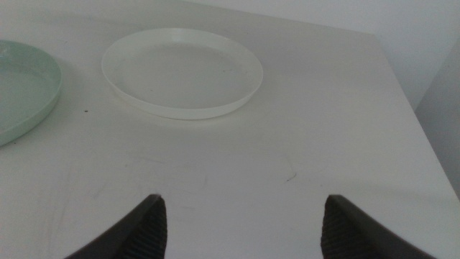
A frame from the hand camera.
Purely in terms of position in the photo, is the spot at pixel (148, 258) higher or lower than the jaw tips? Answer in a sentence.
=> In the photo, the spot at pixel (148, 258) appears lower than the jaw tips.
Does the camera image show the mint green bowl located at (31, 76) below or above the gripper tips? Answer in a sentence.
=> The mint green bowl located at (31, 76) appears above the gripper tips in the camera image.
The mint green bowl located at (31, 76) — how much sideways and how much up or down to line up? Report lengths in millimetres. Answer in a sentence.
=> To aim the arm at the mint green bowl, jog it 226 mm left and 0 mm up.
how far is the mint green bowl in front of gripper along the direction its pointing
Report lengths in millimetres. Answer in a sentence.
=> The mint green bowl lies ahead of the gripper tips, along the gripper axis, by 255 mm.
